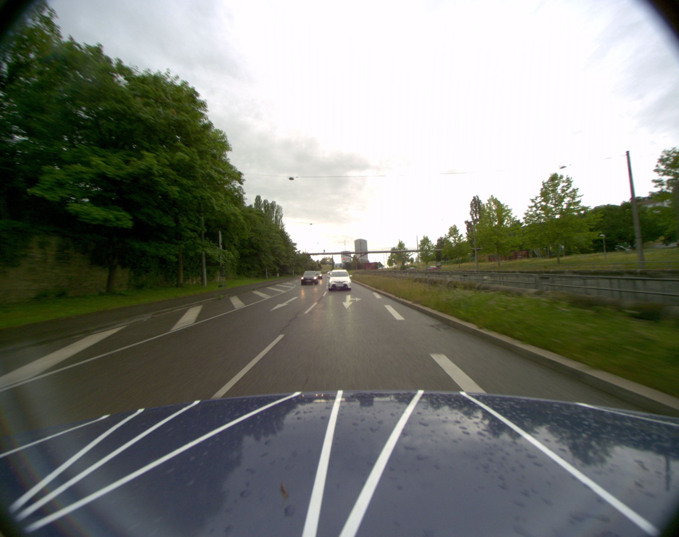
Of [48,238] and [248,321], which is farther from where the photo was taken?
[48,238]

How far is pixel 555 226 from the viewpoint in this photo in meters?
31.9

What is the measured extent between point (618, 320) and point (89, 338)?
12.2 meters

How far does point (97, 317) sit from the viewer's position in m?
9.09

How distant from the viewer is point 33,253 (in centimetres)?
1132

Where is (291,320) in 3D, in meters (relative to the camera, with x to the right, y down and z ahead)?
(-1.71, 1.69, 8.28)

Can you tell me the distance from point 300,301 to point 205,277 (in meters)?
14.6

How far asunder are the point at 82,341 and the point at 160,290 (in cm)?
1312

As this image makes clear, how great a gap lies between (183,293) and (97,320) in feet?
30.2

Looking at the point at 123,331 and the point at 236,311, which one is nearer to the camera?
the point at 123,331

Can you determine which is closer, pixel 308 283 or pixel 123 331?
pixel 123 331

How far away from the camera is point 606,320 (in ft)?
13.7

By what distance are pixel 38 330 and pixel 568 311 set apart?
14.1 m

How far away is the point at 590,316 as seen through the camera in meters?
4.91

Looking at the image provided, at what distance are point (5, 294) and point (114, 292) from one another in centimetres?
382

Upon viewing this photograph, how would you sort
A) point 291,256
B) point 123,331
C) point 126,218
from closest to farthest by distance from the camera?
point 123,331
point 126,218
point 291,256

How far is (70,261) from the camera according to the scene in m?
12.9

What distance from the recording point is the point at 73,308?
10252mm

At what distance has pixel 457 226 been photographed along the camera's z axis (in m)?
60.3

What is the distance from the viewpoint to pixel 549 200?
33.2 m

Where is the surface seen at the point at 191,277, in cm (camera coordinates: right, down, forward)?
(-1527, 59, 2432)

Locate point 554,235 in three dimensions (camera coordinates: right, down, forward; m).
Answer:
(29.69, -4.91, 33.11)

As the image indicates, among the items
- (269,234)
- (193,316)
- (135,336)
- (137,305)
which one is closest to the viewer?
(135,336)
